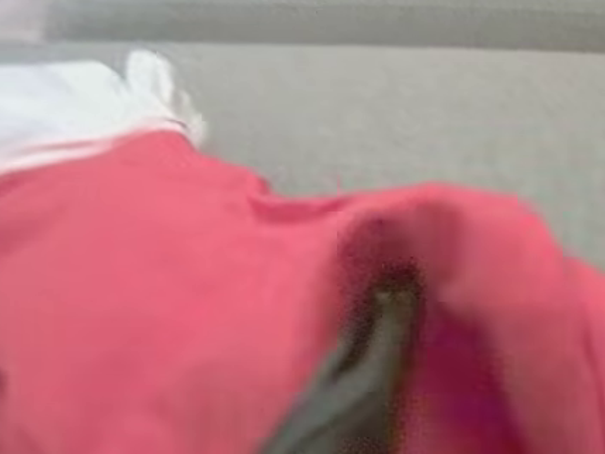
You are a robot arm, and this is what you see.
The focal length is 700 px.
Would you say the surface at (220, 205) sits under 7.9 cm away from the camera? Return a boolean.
false

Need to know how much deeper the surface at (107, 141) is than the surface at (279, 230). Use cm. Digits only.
6.2

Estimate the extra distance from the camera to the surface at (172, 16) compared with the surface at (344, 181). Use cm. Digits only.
29.0

